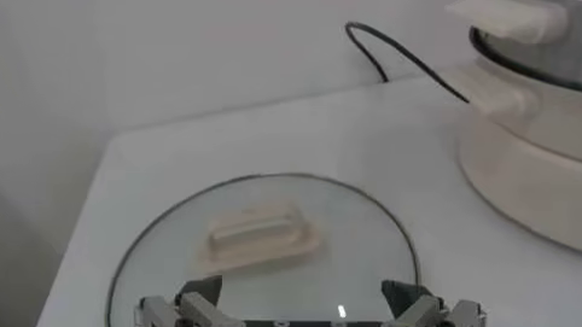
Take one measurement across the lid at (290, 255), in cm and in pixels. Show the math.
Actual span: about 28.1 cm
Edge pixels: (106, 306), (399, 225)
Span in the image = sqrt((399 - 106)^2 + (306 - 225)^2) = 304 px
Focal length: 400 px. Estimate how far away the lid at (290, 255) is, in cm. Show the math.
Depth = focal length * actual span / span in the image = 400 * 28.1 / 304 = 37.0 cm
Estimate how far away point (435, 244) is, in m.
0.369
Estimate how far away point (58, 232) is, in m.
0.712
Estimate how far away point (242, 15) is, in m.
0.559
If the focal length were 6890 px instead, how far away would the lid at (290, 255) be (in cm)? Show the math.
Depth = focal length * actual span / span in the image = 6890 * 28.1 / 304 = 636.9 cm
